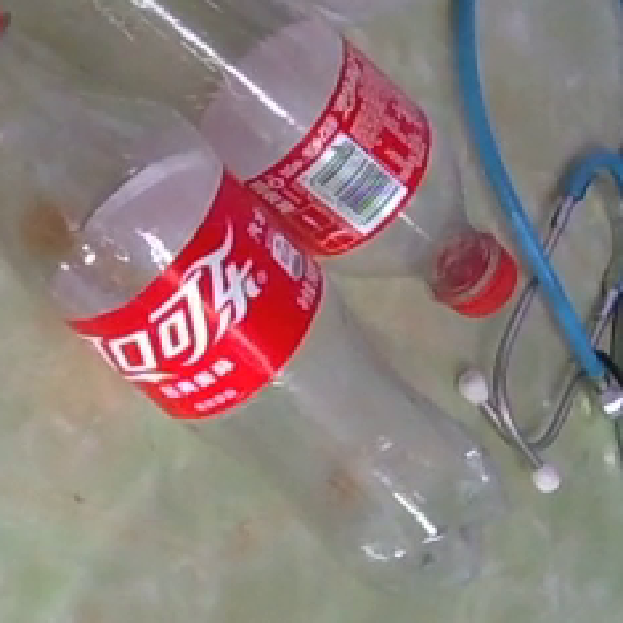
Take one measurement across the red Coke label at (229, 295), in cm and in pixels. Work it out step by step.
Actual span ≈ 5.6 cm
Opposite edges: (138, 383), (287, 240)
Apparent span = √((287 − 138)² + (383 − 240)²) = 207 px
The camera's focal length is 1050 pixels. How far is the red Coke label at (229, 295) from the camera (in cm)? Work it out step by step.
Distance from the camera = focal length × actual span ÷ apparent span = 1050 × 5.6 ÷ 207 = 28.4 cm
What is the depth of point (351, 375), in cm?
30.0
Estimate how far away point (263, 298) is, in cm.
27.4
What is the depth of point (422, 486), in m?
0.321
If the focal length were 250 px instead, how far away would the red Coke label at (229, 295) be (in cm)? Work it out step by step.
Distance from the camera = focal length × actual span ÷ apparent span = 250 × 5.6 ÷ 207 = 6.8 cm
